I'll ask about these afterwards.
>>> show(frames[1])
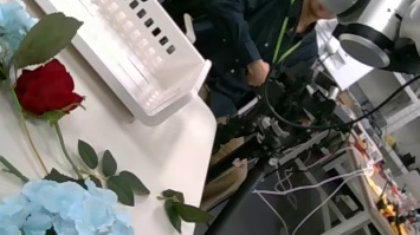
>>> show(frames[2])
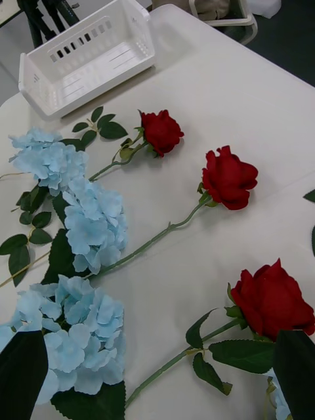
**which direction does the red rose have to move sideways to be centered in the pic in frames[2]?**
left

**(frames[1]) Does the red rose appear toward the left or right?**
left

